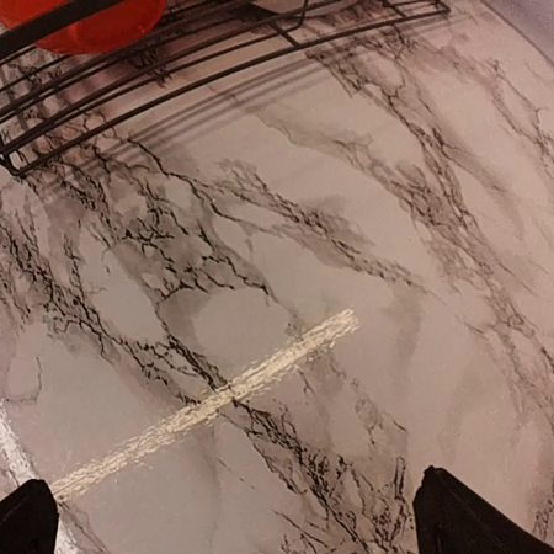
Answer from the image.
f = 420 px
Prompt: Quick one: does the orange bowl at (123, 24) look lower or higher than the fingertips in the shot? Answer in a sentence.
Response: The orange bowl at (123, 24) is higher in the shot.

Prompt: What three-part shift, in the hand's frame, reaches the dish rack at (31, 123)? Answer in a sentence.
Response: Go 0.131 meters left, 0.078 meters up and 0.207 meters forward.

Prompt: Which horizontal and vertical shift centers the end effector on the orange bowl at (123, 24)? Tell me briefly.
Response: Just 0.059 meters left and 0.132 meters up.

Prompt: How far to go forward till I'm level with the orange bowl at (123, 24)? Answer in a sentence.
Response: The orange bowl at (123, 24) is 0.179 meters ahead.

